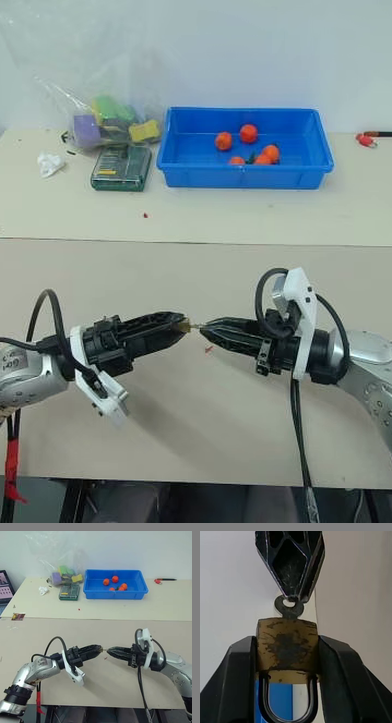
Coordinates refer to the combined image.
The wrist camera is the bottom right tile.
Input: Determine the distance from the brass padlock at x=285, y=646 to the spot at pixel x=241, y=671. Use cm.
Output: About 2 cm, straight-line.
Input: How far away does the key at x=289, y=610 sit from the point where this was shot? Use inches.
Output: Looks like 4 in.
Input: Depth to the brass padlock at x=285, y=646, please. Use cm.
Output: That's 9 cm.
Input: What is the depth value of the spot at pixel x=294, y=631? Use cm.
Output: About 9 cm from the camera.
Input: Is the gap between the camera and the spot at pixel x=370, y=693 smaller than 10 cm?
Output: yes
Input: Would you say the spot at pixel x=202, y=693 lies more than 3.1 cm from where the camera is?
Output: yes
